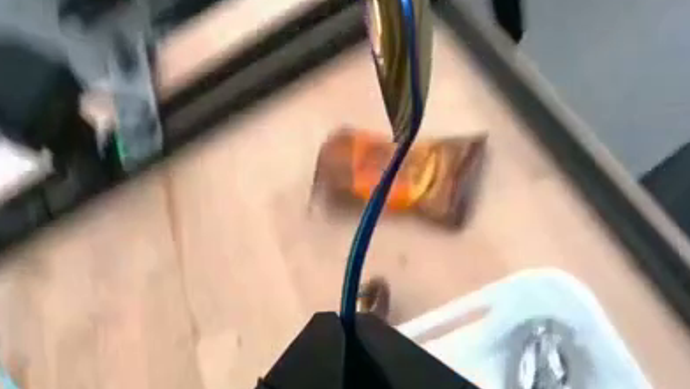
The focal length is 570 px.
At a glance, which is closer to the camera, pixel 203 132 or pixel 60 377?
pixel 60 377

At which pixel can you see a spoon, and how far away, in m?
(388, 6), 0.105 m

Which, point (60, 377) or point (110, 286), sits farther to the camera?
point (110, 286)

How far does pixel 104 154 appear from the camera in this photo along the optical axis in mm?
557

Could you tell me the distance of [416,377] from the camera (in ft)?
0.248

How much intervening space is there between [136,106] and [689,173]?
67.6 cm

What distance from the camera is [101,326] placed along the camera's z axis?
480mm

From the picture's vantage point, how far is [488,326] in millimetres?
316

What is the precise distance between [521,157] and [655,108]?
1.140 metres

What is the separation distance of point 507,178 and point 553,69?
1.242 metres

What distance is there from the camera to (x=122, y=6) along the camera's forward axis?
2450 mm

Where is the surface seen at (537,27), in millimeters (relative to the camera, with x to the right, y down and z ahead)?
(522, -454, 1650)

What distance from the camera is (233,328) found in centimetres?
43.3

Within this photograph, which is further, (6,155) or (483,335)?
(6,155)

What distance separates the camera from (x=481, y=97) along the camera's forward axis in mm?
469

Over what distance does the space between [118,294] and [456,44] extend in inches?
14.60

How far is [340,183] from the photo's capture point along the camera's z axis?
0.442 m

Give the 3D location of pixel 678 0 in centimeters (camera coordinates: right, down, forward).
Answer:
(82.5, -47.8, 153.6)
